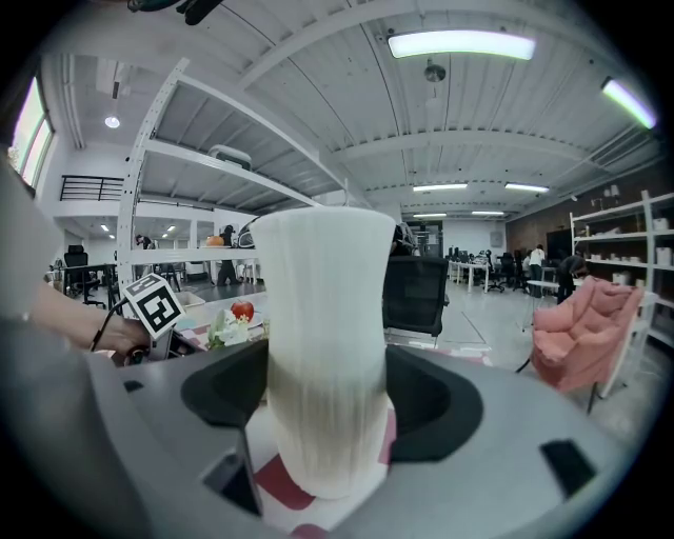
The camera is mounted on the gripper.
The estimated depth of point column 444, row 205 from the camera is 437 centimetres.
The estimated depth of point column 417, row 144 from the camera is 189 centimetres.
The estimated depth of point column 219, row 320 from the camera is 27 centimetres.
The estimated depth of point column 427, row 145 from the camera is 184 centimetres.
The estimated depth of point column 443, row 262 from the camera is 90 centimetres.
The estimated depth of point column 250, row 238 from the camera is 100 centimetres.
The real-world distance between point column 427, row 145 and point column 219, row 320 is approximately 304 centimetres.
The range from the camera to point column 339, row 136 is 208 centimetres.
